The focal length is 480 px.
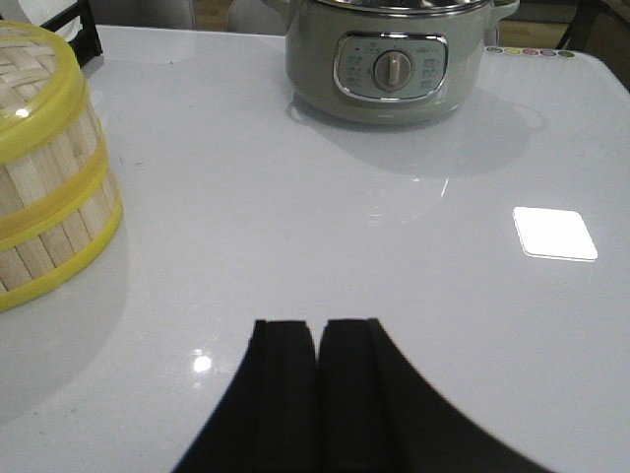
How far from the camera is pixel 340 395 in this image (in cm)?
9.1

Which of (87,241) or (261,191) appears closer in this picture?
(87,241)

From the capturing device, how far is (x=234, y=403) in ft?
0.278

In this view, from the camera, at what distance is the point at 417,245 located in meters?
0.425

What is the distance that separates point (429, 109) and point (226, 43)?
15.11 inches

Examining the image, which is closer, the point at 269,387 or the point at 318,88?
the point at 269,387

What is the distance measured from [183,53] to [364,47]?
0.355 metres

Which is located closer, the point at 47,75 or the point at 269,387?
the point at 269,387

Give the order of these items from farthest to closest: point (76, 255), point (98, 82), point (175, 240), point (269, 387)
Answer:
point (98, 82) > point (175, 240) > point (76, 255) > point (269, 387)

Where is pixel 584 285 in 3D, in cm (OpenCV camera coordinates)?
(22.5, 4.9, 40.3)

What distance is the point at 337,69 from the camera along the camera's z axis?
1.729 feet

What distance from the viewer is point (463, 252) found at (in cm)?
42.2

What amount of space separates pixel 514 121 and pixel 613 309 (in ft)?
0.990

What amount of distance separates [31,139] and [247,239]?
0.181m

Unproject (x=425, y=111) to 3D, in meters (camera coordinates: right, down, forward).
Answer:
(0.130, -0.129, 0.556)

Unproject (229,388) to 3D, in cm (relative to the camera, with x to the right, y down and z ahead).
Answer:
(-1.5, 3.0, 9.0)

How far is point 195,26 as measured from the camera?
2.724ft

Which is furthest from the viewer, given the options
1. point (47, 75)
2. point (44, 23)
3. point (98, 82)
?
point (98, 82)

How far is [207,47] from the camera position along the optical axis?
762mm

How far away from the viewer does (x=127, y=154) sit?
1.760 ft

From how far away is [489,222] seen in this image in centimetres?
45.7

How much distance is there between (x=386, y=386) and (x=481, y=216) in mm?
406

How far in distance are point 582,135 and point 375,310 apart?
0.396 metres
